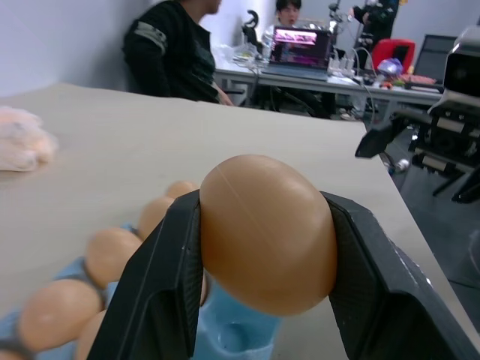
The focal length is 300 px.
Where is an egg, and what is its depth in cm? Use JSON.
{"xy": [268, 241], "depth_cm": 7.7}
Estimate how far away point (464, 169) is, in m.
0.245
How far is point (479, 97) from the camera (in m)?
0.244
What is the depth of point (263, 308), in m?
0.080
